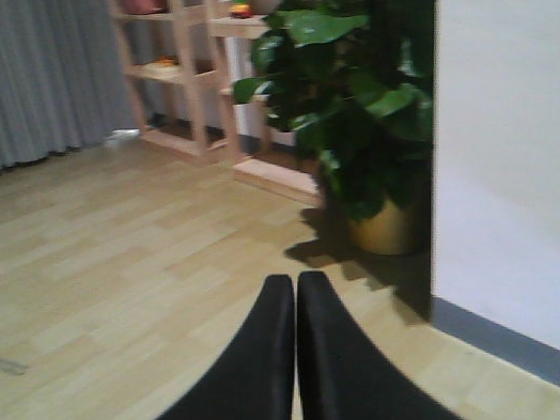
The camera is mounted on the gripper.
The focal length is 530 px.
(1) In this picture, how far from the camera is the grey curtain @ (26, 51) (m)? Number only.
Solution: 3.01
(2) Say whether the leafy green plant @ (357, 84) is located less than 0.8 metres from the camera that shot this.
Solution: no
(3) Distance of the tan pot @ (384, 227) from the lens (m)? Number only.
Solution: 1.85
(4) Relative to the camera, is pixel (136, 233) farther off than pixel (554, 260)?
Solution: yes
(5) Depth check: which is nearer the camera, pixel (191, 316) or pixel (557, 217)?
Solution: pixel (557, 217)
